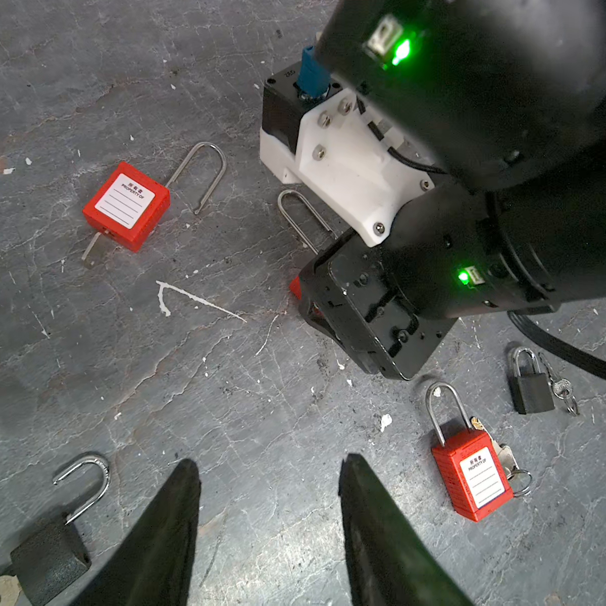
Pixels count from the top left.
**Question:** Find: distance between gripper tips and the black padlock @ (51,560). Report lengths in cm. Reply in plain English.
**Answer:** The gap from the gripper tips to the black padlock @ (51,560) is around 17.5 cm.

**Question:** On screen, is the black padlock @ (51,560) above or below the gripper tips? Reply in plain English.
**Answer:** The black padlock @ (51,560) appears below the gripper tips in the image.

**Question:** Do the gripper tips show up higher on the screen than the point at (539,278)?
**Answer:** No.

